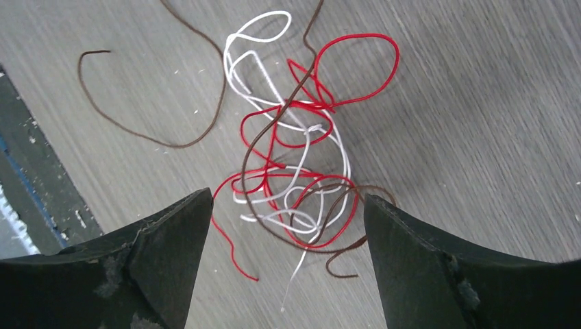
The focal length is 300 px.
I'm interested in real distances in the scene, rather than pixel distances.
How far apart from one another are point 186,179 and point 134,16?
137 millimetres

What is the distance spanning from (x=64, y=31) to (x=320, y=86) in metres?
0.236

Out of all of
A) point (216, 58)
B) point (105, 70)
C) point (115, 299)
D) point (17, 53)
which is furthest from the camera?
point (17, 53)

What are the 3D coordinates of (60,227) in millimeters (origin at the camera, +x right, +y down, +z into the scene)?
(-256, 68, 324)

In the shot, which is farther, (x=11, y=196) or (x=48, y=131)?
(x=11, y=196)

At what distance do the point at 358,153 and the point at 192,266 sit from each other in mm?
132

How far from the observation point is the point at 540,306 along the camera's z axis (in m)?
0.049

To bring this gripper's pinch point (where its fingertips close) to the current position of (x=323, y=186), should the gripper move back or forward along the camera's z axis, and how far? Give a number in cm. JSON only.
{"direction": "forward", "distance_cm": 7.1}

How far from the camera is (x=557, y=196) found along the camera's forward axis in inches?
6.96

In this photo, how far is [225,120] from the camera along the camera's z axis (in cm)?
23.2

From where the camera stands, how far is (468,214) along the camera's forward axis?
0.638 feet

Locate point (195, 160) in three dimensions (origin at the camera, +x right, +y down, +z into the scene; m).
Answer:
(-0.081, -0.005, 0.249)

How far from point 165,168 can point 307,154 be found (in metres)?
0.131

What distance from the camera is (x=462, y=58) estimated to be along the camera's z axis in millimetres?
174

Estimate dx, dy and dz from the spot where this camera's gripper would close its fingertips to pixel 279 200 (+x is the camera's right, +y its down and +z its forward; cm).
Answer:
(-0.7, 1.1, 8.6)

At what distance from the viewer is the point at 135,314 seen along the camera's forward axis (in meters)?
0.079

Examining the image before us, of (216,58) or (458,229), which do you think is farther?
(216,58)

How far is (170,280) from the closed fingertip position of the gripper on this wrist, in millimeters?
65

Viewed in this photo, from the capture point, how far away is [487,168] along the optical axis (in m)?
0.185

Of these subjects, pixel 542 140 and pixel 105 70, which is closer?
pixel 542 140

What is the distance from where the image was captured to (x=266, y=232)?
0.246 metres

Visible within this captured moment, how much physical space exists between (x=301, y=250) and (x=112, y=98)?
212 mm

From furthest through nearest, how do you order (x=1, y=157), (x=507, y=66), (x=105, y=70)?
1. (x=1, y=157)
2. (x=105, y=70)
3. (x=507, y=66)

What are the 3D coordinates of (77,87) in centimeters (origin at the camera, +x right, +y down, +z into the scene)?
(-19.8, -7.2, 27.0)

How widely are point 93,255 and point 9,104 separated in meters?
0.346

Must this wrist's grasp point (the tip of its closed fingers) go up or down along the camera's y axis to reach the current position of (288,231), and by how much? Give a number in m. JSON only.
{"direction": "down", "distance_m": 0.036}

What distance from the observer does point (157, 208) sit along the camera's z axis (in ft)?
0.905
